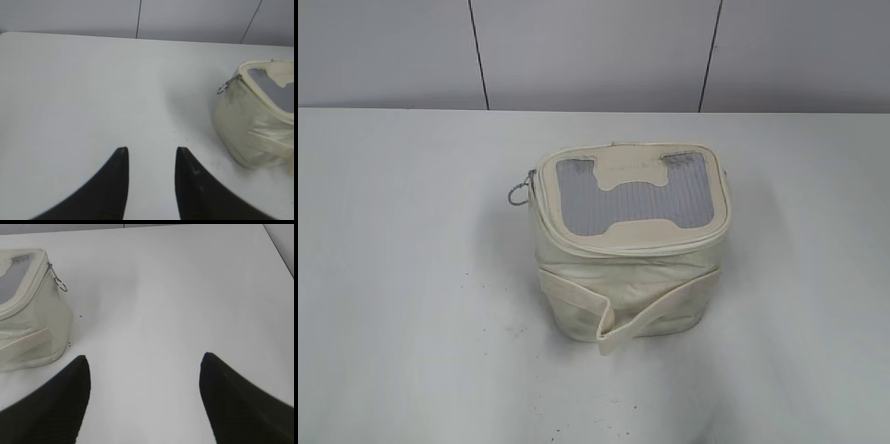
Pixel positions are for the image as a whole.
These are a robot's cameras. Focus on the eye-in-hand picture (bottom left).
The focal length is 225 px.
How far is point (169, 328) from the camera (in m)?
0.414
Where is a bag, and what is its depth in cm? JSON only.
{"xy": [30, 324], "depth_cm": 31.5}
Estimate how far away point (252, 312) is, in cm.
42.3
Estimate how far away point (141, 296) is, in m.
0.466
